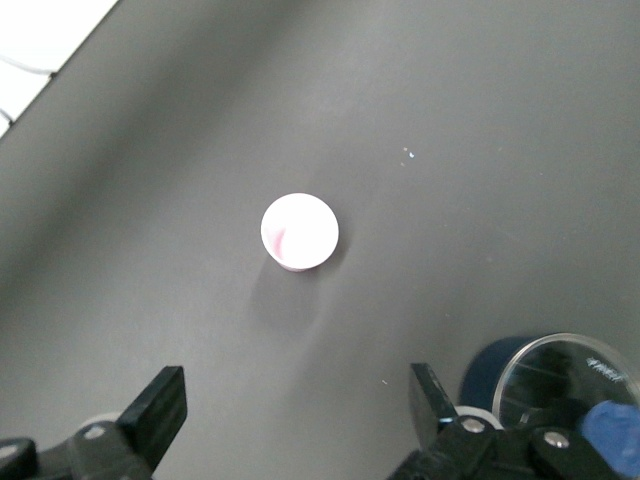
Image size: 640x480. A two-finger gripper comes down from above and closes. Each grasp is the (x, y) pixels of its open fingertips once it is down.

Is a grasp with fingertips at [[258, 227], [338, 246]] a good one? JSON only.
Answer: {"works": true}

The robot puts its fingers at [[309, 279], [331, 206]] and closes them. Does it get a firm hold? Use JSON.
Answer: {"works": true}

